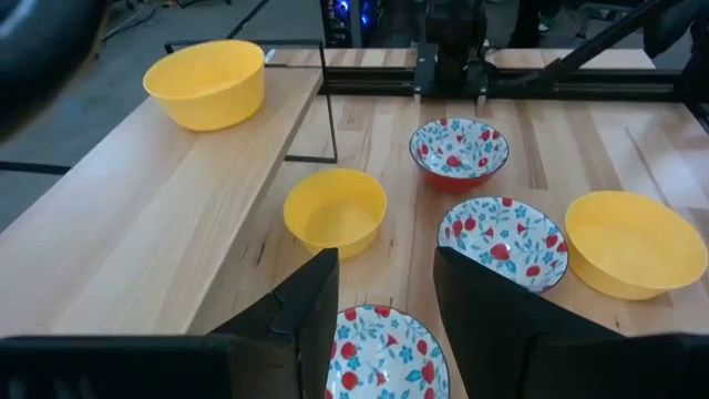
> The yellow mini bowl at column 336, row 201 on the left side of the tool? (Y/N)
Y
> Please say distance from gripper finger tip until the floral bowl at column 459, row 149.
16.6 in
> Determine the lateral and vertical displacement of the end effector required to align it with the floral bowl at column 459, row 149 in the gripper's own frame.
right: 5.1 in; down: 1.7 in
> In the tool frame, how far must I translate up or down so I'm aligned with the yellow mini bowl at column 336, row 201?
down: 4.0 in
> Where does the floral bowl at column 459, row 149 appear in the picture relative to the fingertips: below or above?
above
